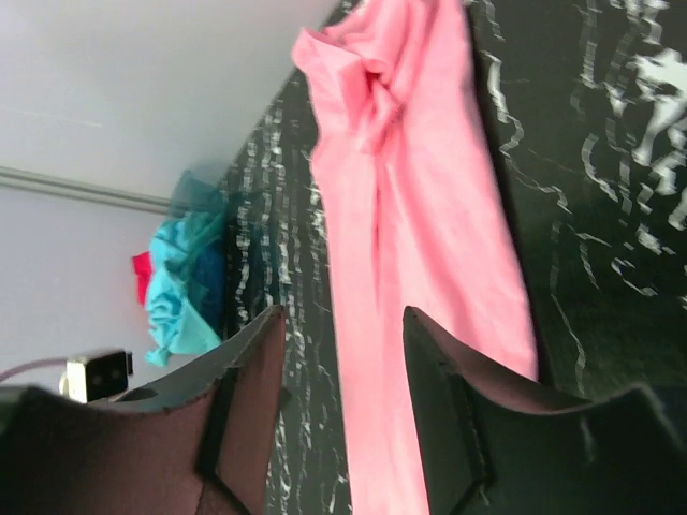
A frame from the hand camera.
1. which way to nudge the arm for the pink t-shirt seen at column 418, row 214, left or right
right
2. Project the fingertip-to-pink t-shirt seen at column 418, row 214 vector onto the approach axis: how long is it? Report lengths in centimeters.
16.4
